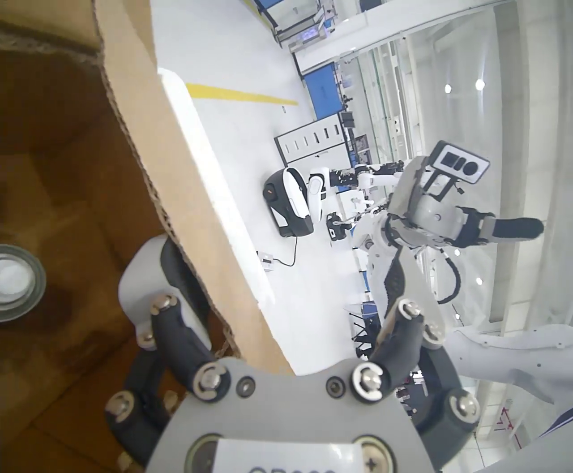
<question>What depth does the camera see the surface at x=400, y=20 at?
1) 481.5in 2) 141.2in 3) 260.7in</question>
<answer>2</answer>
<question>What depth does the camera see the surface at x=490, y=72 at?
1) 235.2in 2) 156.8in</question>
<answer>2</answer>
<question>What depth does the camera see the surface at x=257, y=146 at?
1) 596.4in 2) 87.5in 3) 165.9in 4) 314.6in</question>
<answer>2</answer>
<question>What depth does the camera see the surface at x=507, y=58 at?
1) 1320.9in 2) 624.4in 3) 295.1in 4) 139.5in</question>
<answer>4</answer>
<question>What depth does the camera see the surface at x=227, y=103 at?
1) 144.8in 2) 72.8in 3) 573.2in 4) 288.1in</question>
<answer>2</answer>
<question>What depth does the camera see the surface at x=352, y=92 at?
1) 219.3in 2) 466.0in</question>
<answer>1</answer>
